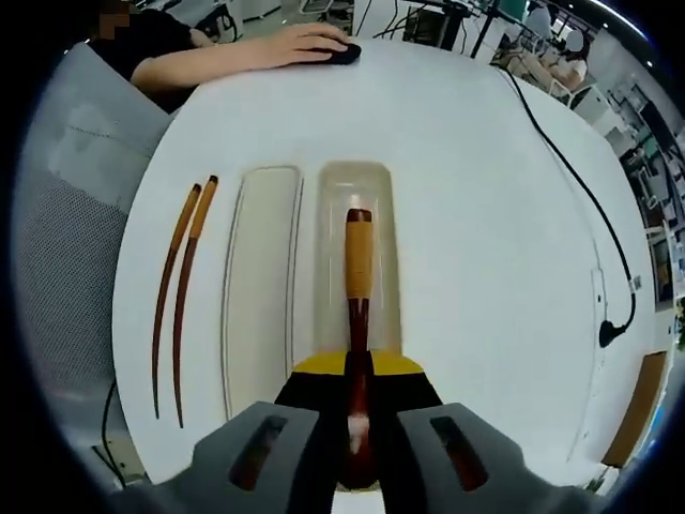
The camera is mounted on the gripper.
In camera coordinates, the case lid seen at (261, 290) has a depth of 5.9 in.
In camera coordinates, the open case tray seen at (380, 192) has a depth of 6.8 in.
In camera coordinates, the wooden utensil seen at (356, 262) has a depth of 5.1 in.
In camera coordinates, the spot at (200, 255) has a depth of 6.1 in.
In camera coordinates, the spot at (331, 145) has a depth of 7.5 in.
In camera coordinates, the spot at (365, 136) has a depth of 7.7 in.
